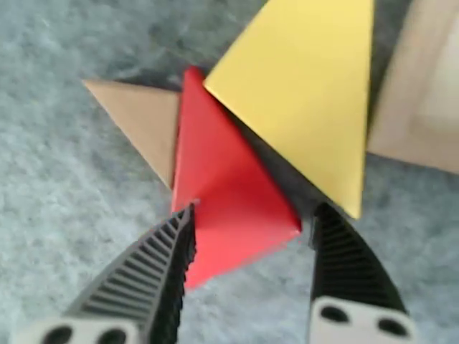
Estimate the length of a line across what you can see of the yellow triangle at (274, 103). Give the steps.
Actual size ≈ 4.5 cm
Opposite edges: (218, 100), (367, 109)
Size in pixels = √((367 - 218)² + (109 - 100)²) = 149 px
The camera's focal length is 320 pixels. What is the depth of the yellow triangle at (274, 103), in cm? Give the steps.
Distance = focal length · actual size / size in pixels = 320 · 4.5 / 149 = 9.7 cm
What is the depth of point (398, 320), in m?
0.071
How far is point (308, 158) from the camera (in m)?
0.105
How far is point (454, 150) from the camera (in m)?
0.099
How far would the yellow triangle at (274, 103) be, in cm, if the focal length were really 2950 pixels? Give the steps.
Distance = focal length · actual size / size in pixels = 2950 · 4.5 / 149 = 89.1 cm
